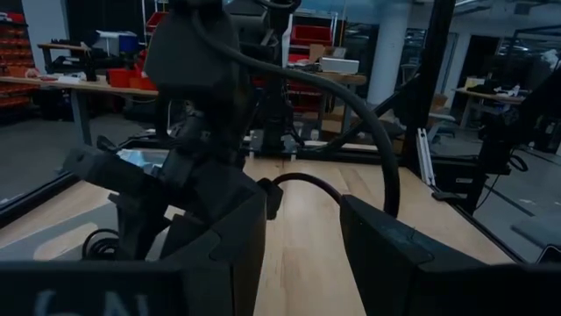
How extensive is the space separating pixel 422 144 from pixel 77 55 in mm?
4226

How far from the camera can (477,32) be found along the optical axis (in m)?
4.18

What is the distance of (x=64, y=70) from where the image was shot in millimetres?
2912

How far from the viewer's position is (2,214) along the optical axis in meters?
0.41

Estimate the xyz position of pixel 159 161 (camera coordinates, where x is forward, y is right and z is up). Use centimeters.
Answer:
(64.1, -28.0, -0.2)

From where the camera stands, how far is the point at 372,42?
371.9cm

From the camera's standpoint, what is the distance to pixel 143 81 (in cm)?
209.7

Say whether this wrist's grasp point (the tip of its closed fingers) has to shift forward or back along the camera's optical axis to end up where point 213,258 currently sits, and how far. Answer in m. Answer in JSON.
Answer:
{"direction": "back", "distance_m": 0.050}

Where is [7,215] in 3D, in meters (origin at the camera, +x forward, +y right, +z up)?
(0.414, -0.405, -0.080)

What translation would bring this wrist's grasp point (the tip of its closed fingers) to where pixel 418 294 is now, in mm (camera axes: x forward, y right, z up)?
(-51, 18, -9)

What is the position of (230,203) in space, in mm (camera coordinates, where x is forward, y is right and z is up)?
(214, -40, -32)

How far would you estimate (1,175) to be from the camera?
2258 millimetres

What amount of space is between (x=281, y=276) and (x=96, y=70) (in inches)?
120.25

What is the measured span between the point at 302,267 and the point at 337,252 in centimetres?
6.4

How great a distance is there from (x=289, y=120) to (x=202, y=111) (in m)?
0.52

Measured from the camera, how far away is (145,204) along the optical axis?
8.45 inches

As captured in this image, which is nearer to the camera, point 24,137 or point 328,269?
point 328,269

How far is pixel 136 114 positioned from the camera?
2.92 meters

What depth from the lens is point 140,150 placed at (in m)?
0.71

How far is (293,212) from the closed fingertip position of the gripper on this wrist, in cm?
39.1

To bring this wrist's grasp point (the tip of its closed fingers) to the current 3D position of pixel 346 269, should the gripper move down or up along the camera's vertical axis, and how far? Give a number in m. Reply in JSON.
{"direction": "down", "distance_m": 0.126}

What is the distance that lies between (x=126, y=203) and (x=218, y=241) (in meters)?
0.18

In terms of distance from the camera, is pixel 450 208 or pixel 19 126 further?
pixel 19 126

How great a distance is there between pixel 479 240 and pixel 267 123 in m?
0.50

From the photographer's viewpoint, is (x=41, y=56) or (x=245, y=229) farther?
(x=41, y=56)

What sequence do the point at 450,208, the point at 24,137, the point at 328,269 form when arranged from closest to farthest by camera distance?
1. the point at 328,269
2. the point at 450,208
3. the point at 24,137

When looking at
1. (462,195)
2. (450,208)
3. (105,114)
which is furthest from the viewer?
(105,114)
